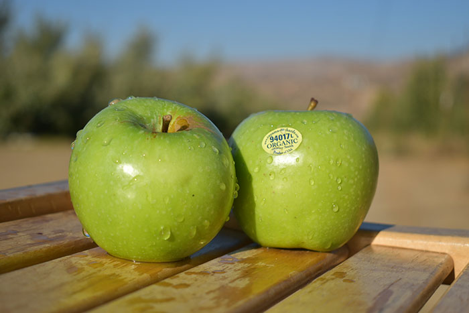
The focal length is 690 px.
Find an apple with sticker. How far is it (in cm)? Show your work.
Position in the image: (303, 177)
Endpoints: (239, 191), (377, 161)
Span in pixels = √((377 - 239)² + (191 - 161)²) = 141 px
Real span ≈ 7.4 cm
Distance from the camera = focal length × real span / span in pixels = 690 × 7.4 / 141 = 36.2 cm
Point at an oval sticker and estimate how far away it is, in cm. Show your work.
Position in the image: (281, 141)
Endpoints: (262, 146), (301, 135)
Span in pixels = √((301 - 262)² + (146 - 135)²) = 41 px
Real span ≈ 2.1 cm
Distance from the camera = focal length × real span / span in pixels = 690 × 2.1 / 41 = 35.3 cm
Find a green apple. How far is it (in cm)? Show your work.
Position in the image: (151, 179)
Endpoints: (80, 131), (220, 227)
Span in pixels = √((220 - 80)² + (227 - 131)²) = 170 px
Real span ≈ 8.0 cm
Distance from the camera = focal length × real span / span in pixels = 690 × 8.0 / 170 = 32.5 cm
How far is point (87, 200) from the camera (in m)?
0.328
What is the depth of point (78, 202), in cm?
33.2
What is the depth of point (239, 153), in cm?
37.3
